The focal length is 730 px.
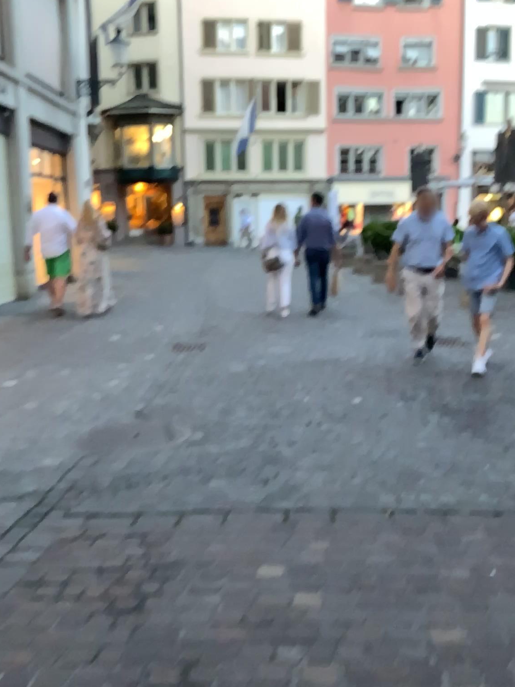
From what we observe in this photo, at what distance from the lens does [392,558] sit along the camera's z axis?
2749 millimetres

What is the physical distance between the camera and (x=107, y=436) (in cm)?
454

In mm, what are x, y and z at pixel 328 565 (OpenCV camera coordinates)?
(263, 825, 2715)

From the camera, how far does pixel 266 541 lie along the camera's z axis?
9.66 ft

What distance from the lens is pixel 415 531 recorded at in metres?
2.99

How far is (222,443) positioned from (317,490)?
96 centimetres

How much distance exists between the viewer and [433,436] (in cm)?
422

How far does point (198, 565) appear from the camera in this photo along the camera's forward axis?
2775 millimetres

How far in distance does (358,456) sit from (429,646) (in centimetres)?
178

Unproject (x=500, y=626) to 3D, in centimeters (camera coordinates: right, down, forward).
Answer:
(76, 88, 227)

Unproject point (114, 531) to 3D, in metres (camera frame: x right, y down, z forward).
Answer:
(-0.61, 0.80, 3.15)

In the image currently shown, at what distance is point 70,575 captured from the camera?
2.78 metres

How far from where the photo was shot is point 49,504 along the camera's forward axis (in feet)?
11.5

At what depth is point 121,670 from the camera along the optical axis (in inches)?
85.0

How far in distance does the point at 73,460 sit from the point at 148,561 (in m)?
1.44
